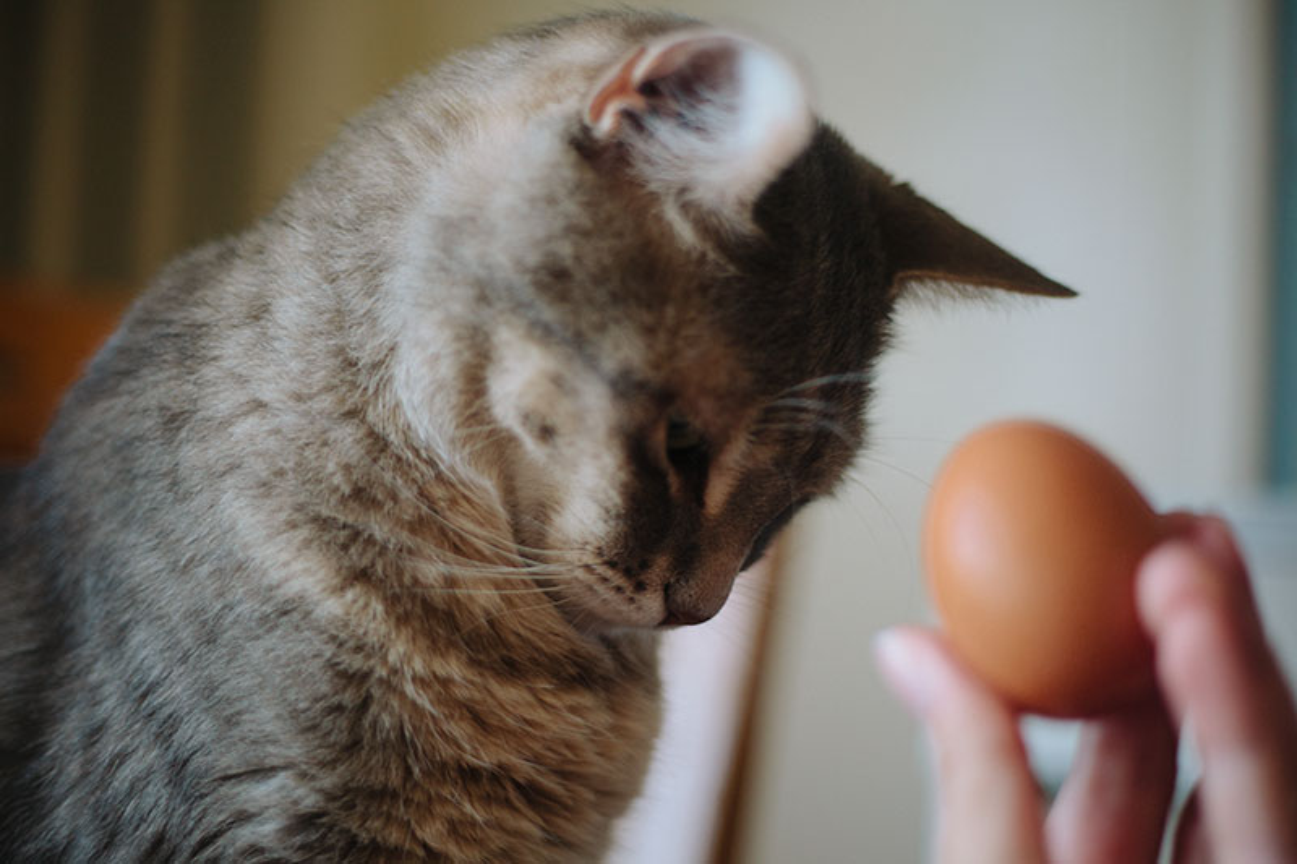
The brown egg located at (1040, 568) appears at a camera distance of 268 millimetres.
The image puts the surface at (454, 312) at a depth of 273 millimetres.
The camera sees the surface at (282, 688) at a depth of 259 millimetres.
